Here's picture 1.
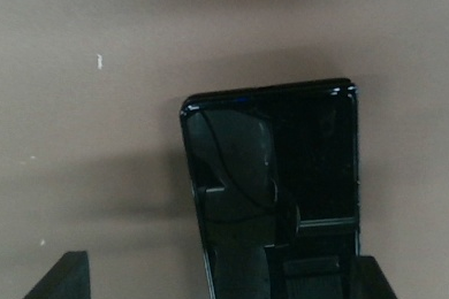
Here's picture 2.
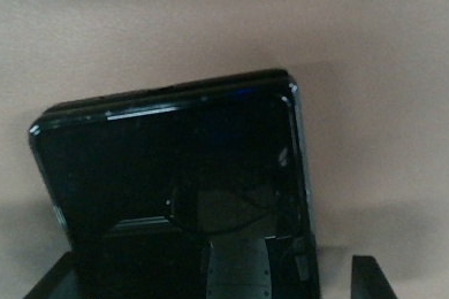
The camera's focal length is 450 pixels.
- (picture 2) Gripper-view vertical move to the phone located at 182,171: Up.
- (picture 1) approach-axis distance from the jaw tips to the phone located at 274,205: 1 inch.
